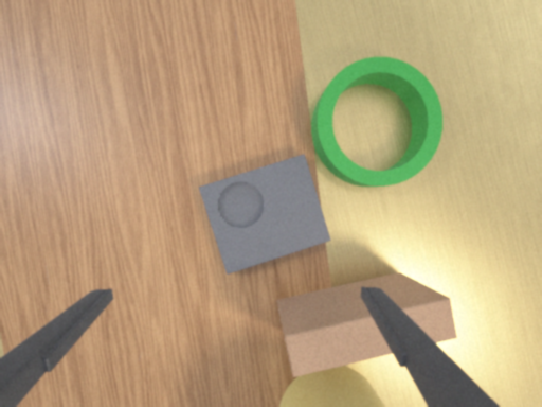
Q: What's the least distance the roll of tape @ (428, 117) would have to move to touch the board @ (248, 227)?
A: 0.013 meters.
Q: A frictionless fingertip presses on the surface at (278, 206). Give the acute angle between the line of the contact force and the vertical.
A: 0°.
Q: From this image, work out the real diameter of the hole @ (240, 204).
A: 0.037 meters.
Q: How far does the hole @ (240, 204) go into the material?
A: 0.004 meters.
